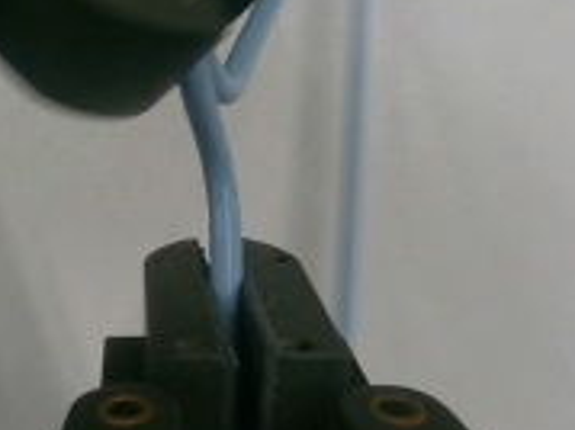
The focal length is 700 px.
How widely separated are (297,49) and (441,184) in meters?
0.069

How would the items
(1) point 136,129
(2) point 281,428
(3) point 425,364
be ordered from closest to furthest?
(2) point 281,428 → (3) point 425,364 → (1) point 136,129

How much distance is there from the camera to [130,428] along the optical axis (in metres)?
0.068

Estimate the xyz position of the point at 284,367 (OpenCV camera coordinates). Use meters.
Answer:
(-0.001, 0.017, 0.079)

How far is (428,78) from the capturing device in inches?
10.10

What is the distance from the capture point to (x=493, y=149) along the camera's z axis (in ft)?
0.806

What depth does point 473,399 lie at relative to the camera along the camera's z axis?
201mm

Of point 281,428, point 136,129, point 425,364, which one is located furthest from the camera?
point 136,129

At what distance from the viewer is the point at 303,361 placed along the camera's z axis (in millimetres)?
79

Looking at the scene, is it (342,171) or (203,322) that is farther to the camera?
(342,171)

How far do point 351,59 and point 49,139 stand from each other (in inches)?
4.25

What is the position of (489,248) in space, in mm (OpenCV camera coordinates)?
(59, 11, 226)

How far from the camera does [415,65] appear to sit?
0.848ft

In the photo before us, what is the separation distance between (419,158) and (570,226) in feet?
0.161

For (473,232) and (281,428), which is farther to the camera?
(473,232)

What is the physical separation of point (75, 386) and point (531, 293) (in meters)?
0.135

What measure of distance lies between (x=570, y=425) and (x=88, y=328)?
13.4 centimetres

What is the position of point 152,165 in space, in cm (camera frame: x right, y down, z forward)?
(-4.3, -1.6, 22.2)

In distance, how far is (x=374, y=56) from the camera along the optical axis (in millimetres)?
258

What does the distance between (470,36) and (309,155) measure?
0.079m

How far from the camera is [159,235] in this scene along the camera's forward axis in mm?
210

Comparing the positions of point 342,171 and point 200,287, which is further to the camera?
point 342,171

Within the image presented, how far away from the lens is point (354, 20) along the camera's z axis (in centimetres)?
26.5
